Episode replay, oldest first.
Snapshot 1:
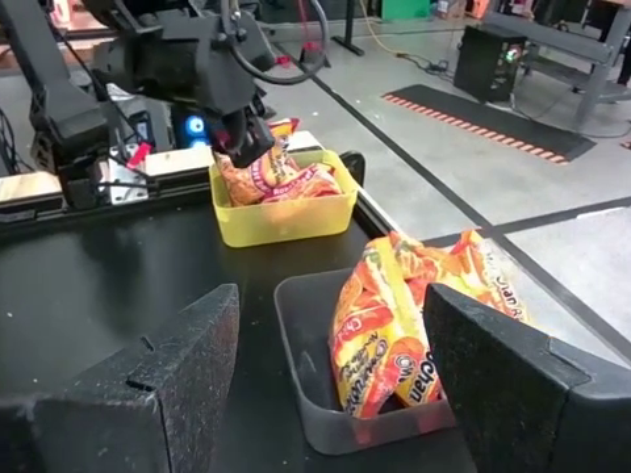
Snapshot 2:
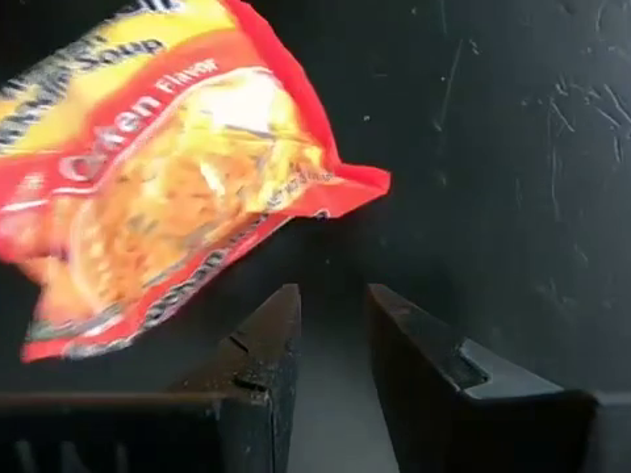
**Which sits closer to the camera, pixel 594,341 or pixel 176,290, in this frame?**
Pixel 176,290

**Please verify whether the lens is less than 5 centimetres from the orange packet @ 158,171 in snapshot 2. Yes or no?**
No

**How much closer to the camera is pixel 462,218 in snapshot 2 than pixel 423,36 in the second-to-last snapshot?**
453.7 centimetres

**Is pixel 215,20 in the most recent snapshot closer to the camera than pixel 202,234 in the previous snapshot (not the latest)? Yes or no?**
Yes

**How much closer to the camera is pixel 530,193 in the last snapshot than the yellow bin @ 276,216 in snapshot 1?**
34.9 centimetres

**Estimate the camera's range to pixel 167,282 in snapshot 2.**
13.1 centimetres

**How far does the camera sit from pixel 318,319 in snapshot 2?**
17.1 centimetres

